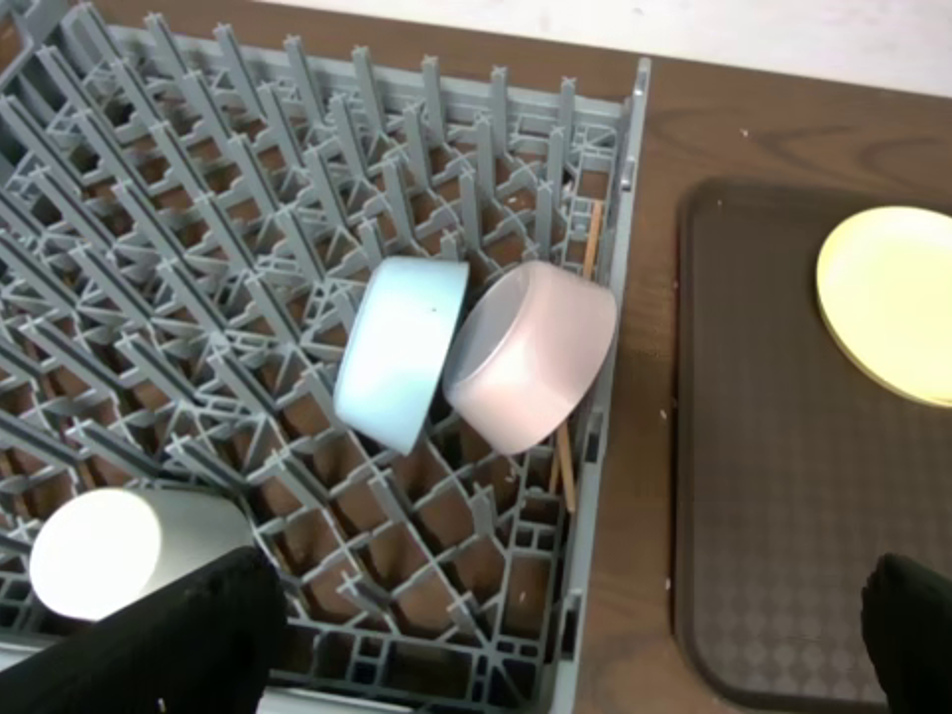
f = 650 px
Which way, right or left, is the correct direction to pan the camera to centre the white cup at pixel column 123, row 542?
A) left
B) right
A)
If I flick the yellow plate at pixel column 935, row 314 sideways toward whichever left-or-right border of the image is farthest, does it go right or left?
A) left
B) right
A)
